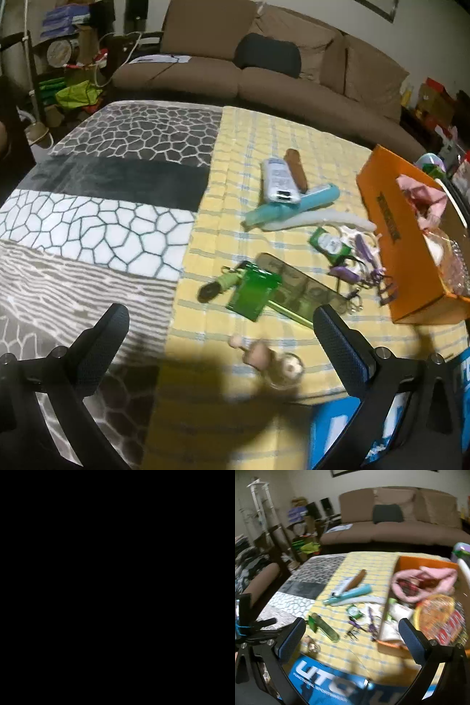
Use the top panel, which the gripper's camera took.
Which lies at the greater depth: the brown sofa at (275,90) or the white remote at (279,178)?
The brown sofa.
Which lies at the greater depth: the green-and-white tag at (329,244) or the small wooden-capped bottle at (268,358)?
The green-and-white tag.
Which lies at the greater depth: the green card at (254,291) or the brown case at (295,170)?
The brown case.
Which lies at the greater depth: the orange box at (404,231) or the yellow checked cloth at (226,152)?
The yellow checked cloth.
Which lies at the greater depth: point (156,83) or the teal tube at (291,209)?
Point (156,83).
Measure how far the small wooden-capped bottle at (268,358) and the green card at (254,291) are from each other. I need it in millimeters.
65 millimeters.
